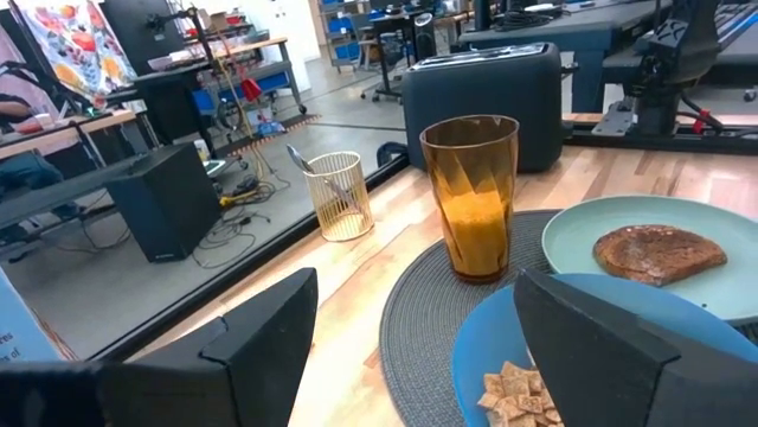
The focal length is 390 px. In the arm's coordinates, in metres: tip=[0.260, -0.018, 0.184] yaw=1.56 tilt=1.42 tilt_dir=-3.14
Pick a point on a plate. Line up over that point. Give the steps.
Plate: at (723, 290)
Going straight down, the gripper lands: below the picture
Gap right in the picture ≈ 0.265 m
Gap up in the picture ≈ 0.175 m
Picture right, in the arm's axes = (cos(yaw), sin(yaw)) = (cos(1.56), sin(1.56)) = (0.011, 1.000)
Picture up, in the arm's axes = (-sin(yaw), cos(yaw)) = (-1.000, 0.011)
Move = gap right × picture right + gap up × picture up = 0.265 × (0.011, 1.000) + 0.175 × (-1.000, 0.011) = (-0.172, 0.267) m
Goal = tip + move = (0.260, -0.018) + (-0.172, 0.267) = (0.088, 0.249) m
Length of the move = √((-0.172)² + 0.267²) = 0.318 m
Lined up before moving (within 0.02 m)? 0.318 ≥ 0.02, so no
